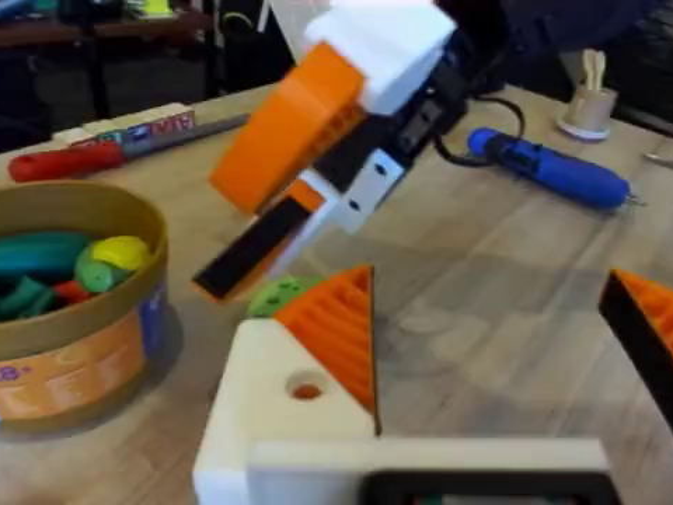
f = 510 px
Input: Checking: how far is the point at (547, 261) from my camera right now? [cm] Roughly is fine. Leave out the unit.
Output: 49
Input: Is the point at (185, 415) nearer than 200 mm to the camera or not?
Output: no
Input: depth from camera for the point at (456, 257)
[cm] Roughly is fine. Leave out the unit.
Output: 48
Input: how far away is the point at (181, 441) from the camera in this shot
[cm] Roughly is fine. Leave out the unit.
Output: 31
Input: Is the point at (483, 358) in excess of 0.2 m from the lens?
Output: yes
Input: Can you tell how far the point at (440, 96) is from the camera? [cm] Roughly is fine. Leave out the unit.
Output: 23
